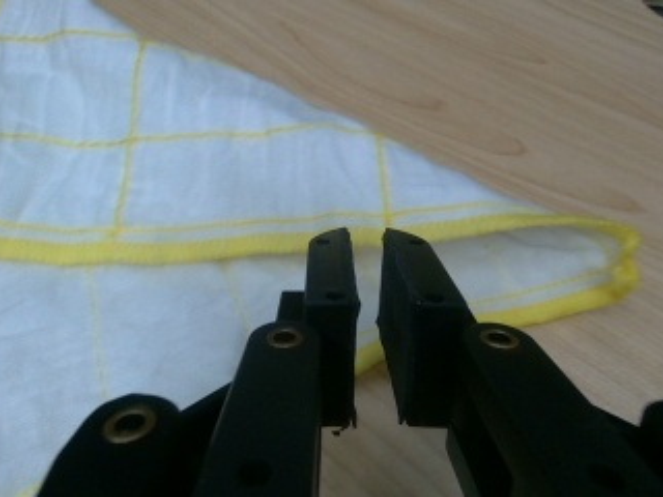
Straight-line distance, point (x=117, y=214) to point (x=597, y=197)? In mm, please. Answer: 188 millimeters
Straight-line distance, point (x=278, y=21) to point (x=79, y=56)? In mm, please. Answer: 105 millimeters
Straight-line distance, point (x=121, y=145) to point (x=562, y=129)? In mm, please. Answer: 187 millimeters
Verify: point (x=597, y=197) has smaller depth from the camera than point (x=278, y=21). True or false? Answer: true
Which is at less depth: point (x=336, y=435) or point (x=121, y=145)? Answer: point (x=336, y=435)
